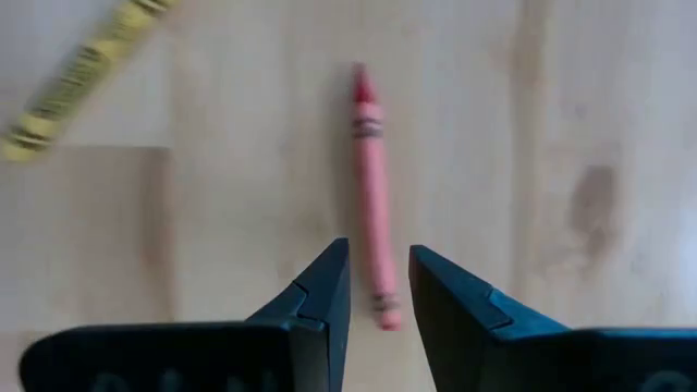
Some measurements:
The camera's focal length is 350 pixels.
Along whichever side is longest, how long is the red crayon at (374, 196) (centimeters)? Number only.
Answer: 9.8
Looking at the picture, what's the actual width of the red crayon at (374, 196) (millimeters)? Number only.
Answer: 11
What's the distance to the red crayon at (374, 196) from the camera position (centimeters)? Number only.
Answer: 12.7
